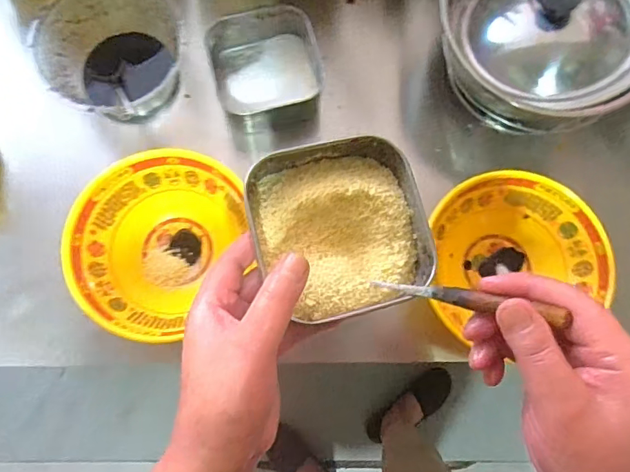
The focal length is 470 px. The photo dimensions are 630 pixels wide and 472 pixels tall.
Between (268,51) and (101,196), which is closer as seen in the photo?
(101,196)

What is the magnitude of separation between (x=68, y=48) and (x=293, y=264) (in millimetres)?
394

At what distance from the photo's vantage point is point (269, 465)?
3.881 feet

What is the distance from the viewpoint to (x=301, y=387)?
1.24 m

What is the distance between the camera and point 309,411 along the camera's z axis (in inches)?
48.59

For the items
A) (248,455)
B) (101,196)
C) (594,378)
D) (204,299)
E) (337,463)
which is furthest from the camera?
(337,463)

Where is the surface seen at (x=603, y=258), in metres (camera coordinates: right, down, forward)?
(0.265, 0.020, 0.435)

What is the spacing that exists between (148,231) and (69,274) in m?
0.09

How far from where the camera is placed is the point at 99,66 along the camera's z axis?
1.708 feet

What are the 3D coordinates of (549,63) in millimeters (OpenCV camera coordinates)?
(234, -172, 473)

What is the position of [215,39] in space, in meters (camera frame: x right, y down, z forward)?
(-0.106, -0.209, 0.502)

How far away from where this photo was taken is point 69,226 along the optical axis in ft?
1.39

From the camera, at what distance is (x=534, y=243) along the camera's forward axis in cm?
48.0

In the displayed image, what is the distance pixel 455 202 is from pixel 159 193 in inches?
11.41

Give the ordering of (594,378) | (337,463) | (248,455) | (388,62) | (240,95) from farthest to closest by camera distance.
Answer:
1. (337,463)
2. (388,62)
3. (240,95)
4. (248,455)
5. (594,378)

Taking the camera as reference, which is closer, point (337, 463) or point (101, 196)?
point (101, 196)

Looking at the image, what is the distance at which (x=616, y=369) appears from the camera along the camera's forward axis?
23.5cm

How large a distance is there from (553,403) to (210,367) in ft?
0.59

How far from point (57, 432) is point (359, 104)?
3.702 ft

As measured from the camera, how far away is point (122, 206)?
0.46 metres

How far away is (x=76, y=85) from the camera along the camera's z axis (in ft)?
1.66

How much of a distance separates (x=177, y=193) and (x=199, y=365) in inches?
10.04
